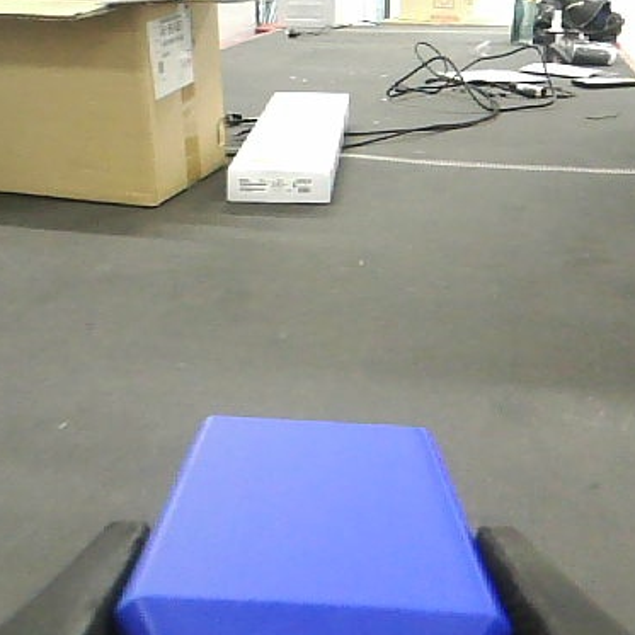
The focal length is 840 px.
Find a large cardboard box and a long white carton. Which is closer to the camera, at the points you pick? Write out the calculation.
Large cardboard box: pixel (28, 104), depth ≈ 108.7 cm
Long white carton: pixel (288, 145), depth ≈ 122.6 cm
Depths: 108.7 < 122.6
Answer: large cardboard box
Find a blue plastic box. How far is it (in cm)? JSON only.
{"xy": [314, 625], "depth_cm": 9.4}
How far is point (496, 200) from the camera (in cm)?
115.6
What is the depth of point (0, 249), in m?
0.96
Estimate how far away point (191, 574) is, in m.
0.10
